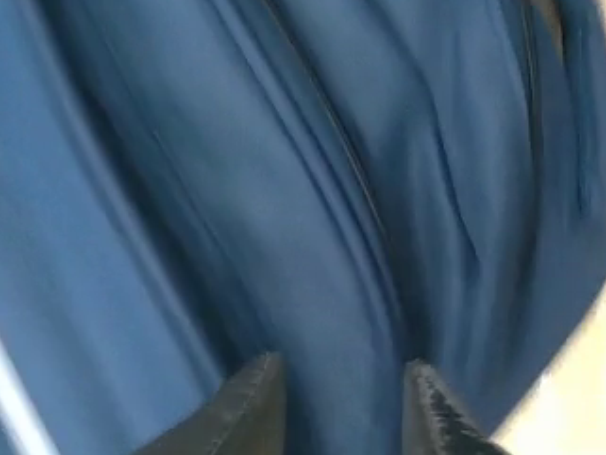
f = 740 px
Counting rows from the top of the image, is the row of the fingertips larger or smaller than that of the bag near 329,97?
Larger.
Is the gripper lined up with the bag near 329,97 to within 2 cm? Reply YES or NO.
YES.
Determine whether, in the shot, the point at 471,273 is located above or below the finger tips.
Above.
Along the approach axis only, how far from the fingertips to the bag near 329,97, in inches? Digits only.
3.2
